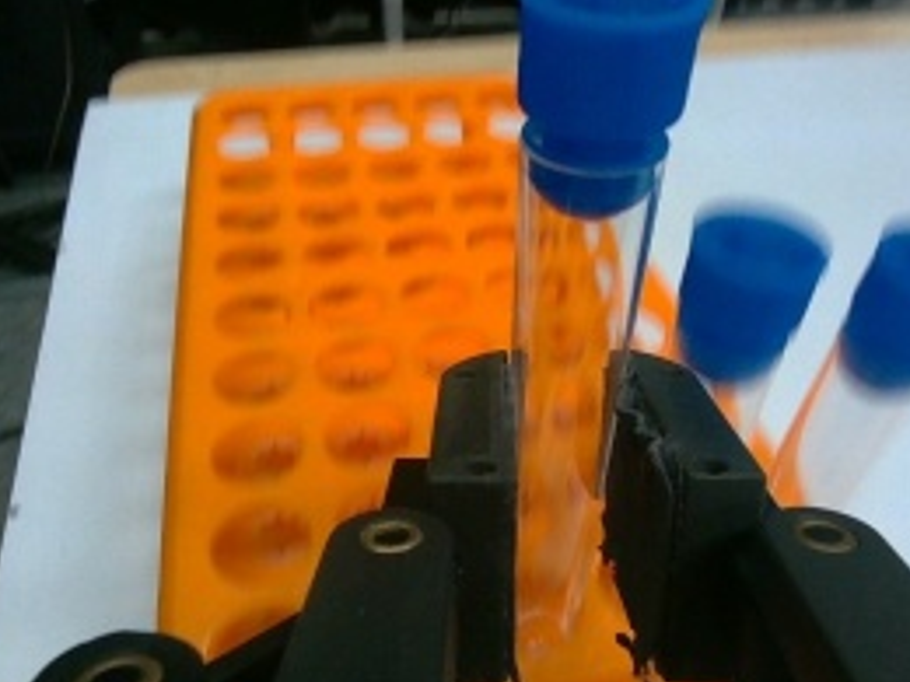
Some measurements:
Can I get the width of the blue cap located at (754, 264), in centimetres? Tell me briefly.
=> Maybe 1.4 cm.
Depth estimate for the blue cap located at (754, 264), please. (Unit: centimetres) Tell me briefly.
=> Roughly 9.0 cm.
